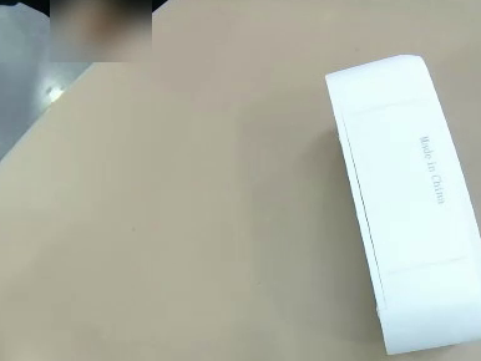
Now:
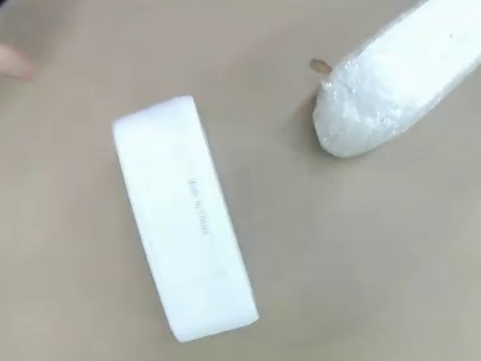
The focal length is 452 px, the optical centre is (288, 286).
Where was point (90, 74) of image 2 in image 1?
[285, 57]
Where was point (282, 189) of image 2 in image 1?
out of view
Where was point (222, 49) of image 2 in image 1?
[433, 43]
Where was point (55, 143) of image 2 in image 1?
[240, 123]
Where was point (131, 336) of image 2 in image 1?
[305, 357]
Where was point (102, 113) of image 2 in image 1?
[299, 96]
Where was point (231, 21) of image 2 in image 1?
[440, 18]
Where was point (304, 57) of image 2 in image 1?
out of view
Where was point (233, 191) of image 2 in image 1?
hidden
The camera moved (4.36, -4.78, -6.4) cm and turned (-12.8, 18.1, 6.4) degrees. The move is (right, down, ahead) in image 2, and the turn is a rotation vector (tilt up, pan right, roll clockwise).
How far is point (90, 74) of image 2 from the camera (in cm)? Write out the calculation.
Same point in image 1: (285, 57)
Lens distortion: too large to triangulate
Estimated depth ≈ 28.1 cm
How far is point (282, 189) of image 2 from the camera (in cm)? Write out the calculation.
Same point in image 1: out of view, so can't triangulate
Estimated depth ≈ 30.5 cm
